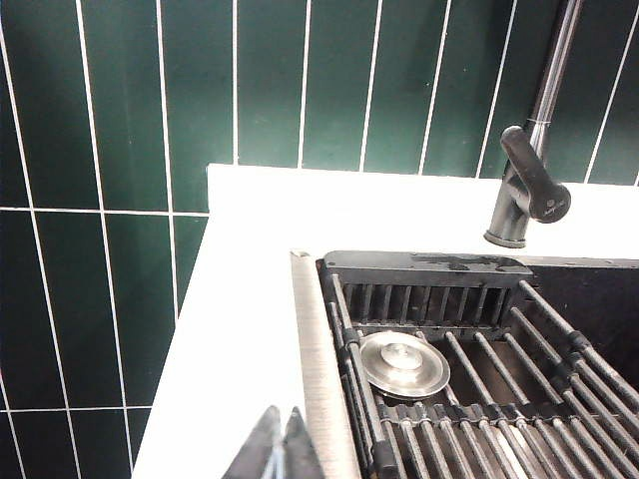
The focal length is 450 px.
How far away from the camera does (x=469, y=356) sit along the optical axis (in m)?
0.454

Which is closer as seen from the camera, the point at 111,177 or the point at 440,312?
the point at 440,312

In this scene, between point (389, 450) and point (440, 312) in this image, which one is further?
point (440, 312)

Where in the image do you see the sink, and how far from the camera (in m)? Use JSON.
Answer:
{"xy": [559, 300], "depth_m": 0.502}

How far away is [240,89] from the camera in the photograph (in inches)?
20.19

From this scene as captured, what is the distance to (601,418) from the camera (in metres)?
0.347

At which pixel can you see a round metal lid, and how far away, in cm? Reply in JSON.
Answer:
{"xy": [404, 364], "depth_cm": 39.4}

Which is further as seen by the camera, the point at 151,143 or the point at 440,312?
the point at 151,143

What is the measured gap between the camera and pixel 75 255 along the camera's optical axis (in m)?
0.562

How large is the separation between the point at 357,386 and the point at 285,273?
0.476ft

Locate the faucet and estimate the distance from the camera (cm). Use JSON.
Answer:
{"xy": [529, 180], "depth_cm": 44.3}

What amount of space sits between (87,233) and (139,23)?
9.83 inches

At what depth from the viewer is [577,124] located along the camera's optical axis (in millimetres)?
582

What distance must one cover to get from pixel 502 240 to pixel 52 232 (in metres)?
0.534

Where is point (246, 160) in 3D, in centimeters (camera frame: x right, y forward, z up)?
(-9.9, 54.5, 9.7)

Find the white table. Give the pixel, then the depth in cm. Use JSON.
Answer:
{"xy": [241, 340], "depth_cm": 31.9}

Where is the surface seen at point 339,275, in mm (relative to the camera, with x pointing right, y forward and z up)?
(11, 435, -34)

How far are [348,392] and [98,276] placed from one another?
410 millimetres

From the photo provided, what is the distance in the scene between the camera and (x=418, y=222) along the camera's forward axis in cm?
57.7

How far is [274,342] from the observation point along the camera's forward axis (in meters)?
0.320

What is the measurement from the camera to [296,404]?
26.7 cm
